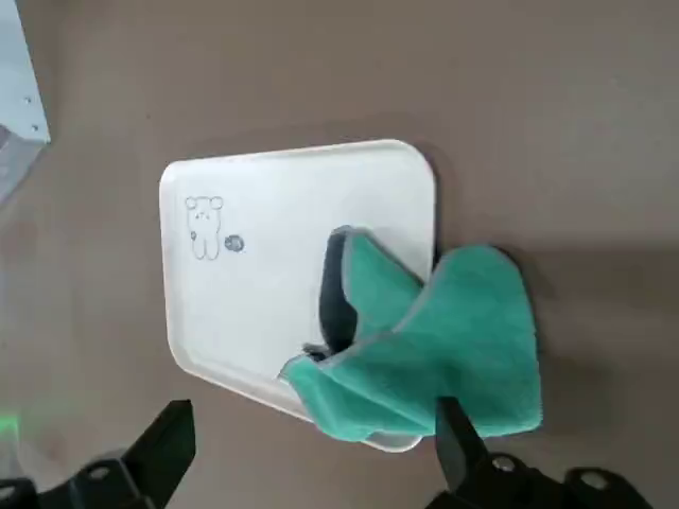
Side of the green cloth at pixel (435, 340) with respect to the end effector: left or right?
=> right
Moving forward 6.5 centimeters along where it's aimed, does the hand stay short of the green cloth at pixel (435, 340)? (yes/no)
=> Yes
